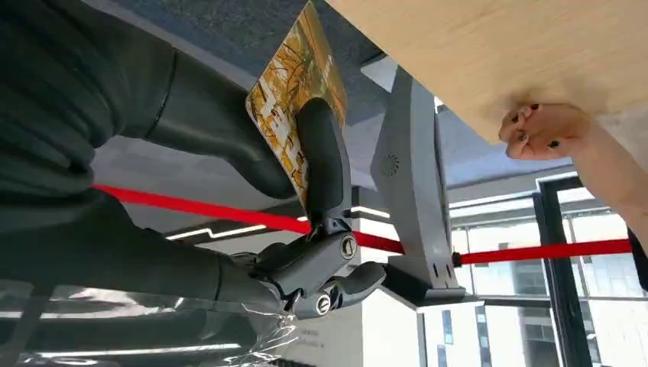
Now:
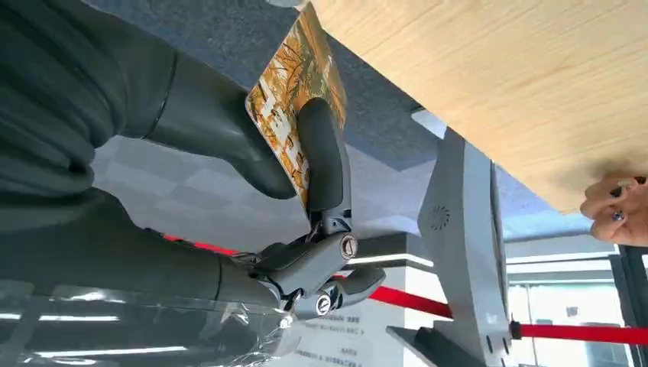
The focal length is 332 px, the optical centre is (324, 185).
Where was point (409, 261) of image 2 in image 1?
[363, 212]
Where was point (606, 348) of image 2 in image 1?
[529, 276]
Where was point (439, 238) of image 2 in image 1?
[390, 184]
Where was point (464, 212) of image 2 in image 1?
[412, 159]
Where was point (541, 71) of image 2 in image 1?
[472, 15]
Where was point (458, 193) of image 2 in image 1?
[406, 141]
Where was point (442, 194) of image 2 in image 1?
[391, 143]
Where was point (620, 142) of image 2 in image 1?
[530, 76]
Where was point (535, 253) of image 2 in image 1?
[472, 197]
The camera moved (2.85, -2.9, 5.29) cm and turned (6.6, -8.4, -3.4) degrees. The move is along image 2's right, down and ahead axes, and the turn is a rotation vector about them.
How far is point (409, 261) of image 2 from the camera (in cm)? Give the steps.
In image 1: (363, 212)
Lens distortion: small
With the camera's turn undone = (363, 212) rotated by (-6.6, 8.4, 3.4) degrees = (412, 256)
Shift in y = 256 - 261 = -5 px, too small to triangulate
Estimated depth ≈ 309.4 cm
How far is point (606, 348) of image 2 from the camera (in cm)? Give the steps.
In image 1: (529, 276)
Lens distortion: small
With the camera's turn undone = (529, 276) rotated by (-6.6, 8.4, 3.4) degrees = (607, 348)
Shift in x = 607 - 606 = 1 px, too small to triangulate
Estimated depth ≈ 273.7 cm
